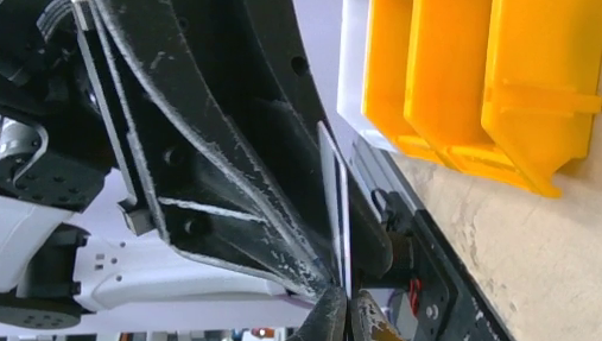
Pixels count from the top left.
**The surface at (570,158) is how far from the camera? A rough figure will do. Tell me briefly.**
296 millimeters from the camera.

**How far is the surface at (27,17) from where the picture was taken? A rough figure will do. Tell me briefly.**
Roughly 232 millimeters.

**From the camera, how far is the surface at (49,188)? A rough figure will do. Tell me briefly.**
The surface at (49,188) sits about 315 millimeters away.

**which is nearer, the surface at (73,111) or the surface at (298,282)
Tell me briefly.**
the surface at (298,282)

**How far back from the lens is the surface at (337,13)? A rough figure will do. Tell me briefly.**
Its depth is about 712 millimeters.

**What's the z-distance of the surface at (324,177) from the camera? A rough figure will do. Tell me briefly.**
166 millimeters or so.

